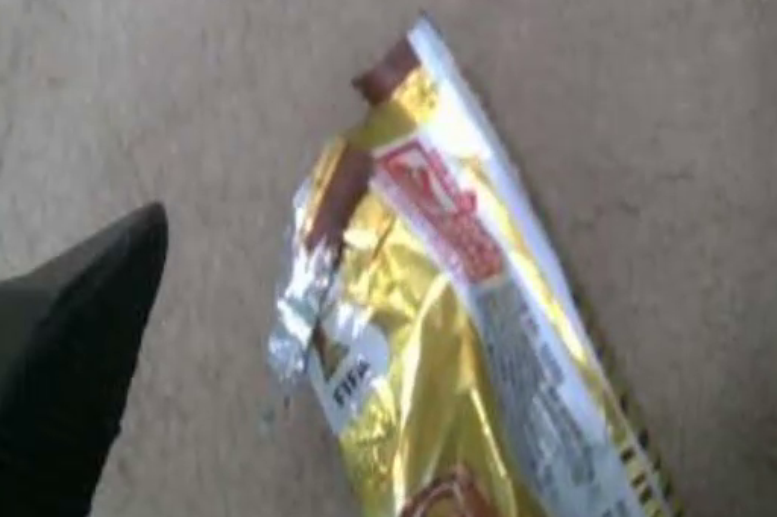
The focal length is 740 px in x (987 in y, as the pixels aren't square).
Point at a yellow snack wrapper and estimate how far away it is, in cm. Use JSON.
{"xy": [484, 385], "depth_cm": 15.8}
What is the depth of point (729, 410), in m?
0.18
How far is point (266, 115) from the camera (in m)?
0.19
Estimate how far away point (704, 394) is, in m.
0.18
